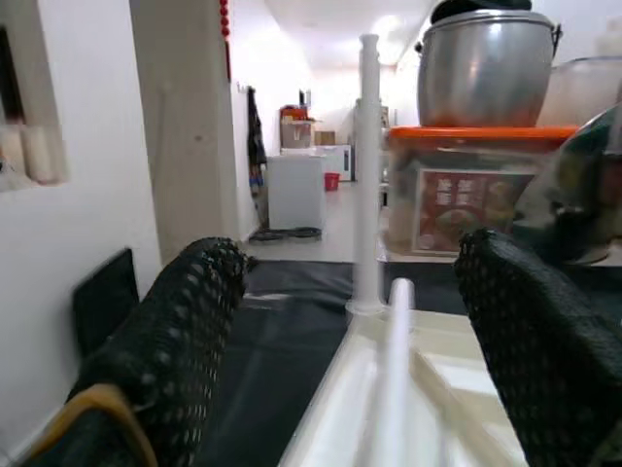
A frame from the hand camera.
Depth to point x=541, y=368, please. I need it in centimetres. 6.4 centimetres.
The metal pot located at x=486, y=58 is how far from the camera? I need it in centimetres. 73.7 centimetres.
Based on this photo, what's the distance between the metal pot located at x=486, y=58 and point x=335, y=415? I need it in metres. 0.692 metres.
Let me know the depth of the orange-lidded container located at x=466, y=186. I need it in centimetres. 75.8 centimetres.
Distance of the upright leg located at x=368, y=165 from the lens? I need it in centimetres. 45.8 centimetres.
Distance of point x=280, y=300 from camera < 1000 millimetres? Yes.
